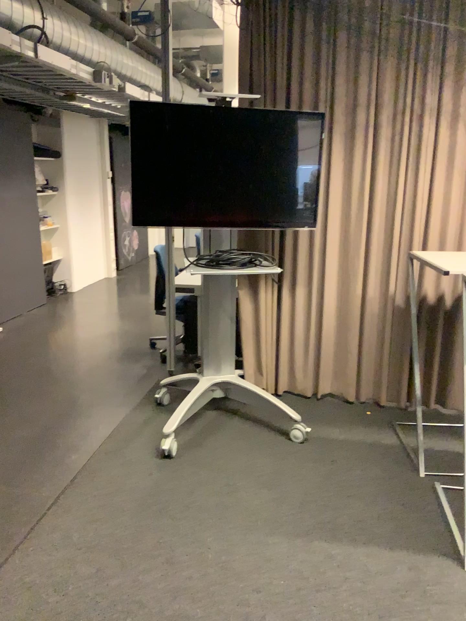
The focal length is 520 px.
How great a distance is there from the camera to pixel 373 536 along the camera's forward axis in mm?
2234

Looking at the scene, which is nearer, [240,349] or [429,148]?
[429,148]

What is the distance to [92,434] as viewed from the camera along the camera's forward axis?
306 centimetres

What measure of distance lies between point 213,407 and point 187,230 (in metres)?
1.19

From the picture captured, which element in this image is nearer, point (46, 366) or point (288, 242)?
point (288, 242)

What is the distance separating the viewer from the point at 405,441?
3027mm

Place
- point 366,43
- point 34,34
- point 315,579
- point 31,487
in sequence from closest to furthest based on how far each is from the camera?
point 315,579 → point 31,487 → point 366,43 → point 34,34

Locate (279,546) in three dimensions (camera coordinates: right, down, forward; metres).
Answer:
(0.20, 1.02, 2.18)

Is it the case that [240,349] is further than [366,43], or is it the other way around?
[240,349]

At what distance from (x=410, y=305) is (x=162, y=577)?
76.9 inches

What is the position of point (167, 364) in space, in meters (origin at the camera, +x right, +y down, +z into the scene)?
(-0.45, 0.42, 3.56)

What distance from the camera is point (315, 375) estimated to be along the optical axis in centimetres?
358

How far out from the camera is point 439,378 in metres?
3.37

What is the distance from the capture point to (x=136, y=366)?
4.20m

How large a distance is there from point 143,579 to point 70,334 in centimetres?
329

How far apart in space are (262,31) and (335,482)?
2.60 metres

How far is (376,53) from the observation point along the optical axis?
298cm

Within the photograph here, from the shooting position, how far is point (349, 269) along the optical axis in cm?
336

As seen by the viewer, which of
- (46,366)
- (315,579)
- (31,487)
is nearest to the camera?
(315,579)

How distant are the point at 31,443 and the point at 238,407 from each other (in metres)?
1.27

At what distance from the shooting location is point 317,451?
9.57 feet

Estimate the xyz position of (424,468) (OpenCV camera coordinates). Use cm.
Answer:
(103, 88, 276)

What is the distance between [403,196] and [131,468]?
226 centimetres
